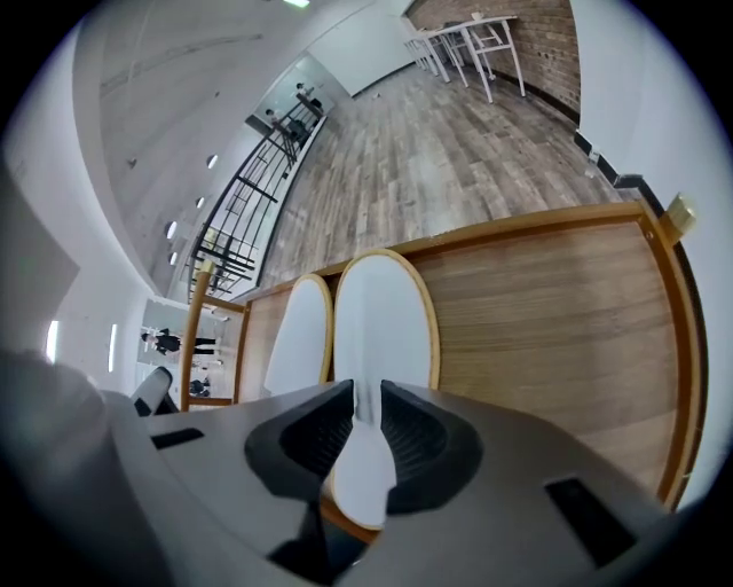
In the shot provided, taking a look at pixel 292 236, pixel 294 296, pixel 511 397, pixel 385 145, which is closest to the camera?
pixel 511 397

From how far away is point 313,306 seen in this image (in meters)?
0.20

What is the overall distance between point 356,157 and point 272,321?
216.3 cm

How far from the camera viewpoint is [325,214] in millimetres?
1649

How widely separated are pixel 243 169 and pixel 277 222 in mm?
1145

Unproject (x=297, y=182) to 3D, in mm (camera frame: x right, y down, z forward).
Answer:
(-1235, -2117, 2720)

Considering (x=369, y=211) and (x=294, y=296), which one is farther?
(x=369, y=211)

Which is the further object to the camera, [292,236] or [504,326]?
[292,236]

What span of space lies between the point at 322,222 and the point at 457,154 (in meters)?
1.31

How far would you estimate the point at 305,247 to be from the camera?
1705 mm

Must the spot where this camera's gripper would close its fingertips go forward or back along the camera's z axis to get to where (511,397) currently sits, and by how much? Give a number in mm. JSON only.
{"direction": "back", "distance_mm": 22}

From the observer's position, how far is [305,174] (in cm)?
260.5

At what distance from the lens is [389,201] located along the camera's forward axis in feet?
3.78

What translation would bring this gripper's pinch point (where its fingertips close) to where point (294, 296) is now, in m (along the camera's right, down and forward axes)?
(-0.087, -0.056, 0.118)

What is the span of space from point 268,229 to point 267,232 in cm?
4.3

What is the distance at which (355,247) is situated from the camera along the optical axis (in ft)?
4.04

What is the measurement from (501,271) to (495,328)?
44 mm

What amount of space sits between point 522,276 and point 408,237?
0.95 metres

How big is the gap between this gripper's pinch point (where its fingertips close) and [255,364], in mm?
293

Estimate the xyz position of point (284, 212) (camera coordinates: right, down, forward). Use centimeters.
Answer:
(-131.6, -141.0, 253.8)

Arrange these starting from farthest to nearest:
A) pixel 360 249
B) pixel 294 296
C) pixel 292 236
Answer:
pixel 292 236 > pixel 360 249 > pixel 294 296

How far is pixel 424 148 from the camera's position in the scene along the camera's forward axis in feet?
3.60

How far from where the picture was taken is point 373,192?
4.248ft

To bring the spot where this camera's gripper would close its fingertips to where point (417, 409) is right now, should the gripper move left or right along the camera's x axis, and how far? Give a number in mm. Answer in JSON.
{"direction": "right", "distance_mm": 33}

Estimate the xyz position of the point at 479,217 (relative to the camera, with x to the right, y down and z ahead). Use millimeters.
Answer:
(585, -414, 745)

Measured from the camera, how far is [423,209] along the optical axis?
3.159 ft

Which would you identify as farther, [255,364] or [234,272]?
[234,272]
